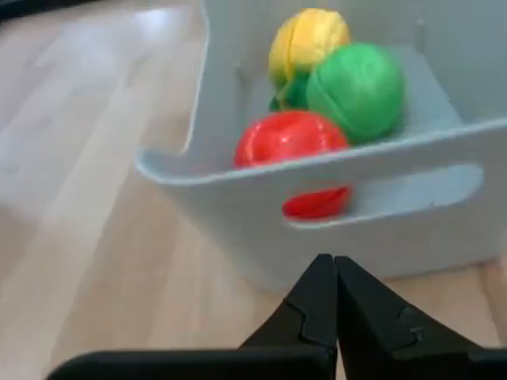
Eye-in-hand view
Side to side, the width of the round green produce is about 4.7 cm.
The real-world distance between the round green produce @ (355, 91) and the red fruit @ (293, 135) is approximately 3.8 cm.
The distance from the camera to the red fruit is 16.1 cm.
The camera sees the round green produce at a depth of 17.3 cm.
